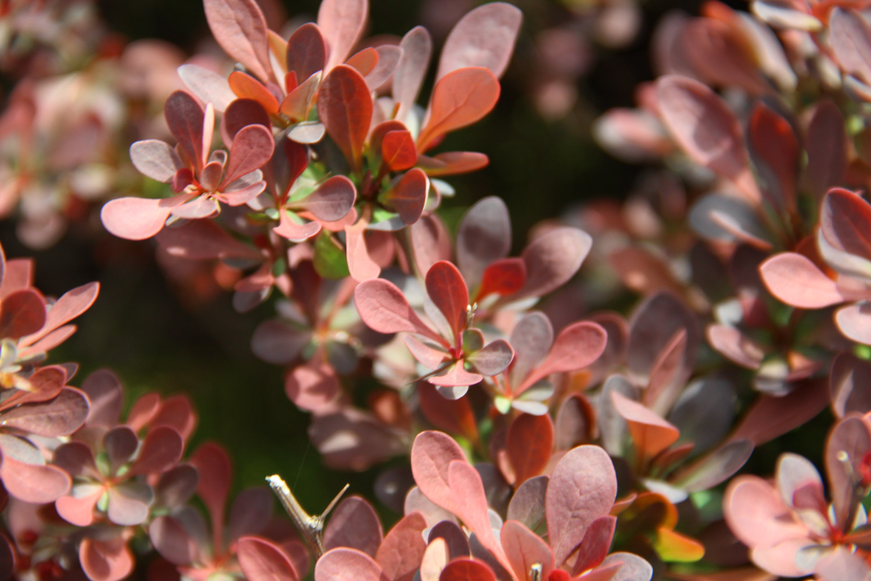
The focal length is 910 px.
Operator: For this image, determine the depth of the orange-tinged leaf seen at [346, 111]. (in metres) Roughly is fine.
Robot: 0.17 metres.
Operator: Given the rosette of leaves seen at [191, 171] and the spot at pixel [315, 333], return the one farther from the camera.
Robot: The spot at pixel [315, 333].
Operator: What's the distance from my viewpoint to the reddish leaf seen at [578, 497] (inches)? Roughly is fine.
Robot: 6 inches.
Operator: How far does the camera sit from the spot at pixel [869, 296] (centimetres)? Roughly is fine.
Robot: 17 centimetres.
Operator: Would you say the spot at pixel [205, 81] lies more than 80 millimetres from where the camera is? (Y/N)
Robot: Y.
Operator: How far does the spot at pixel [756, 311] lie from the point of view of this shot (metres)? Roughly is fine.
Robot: 0.19 metres.
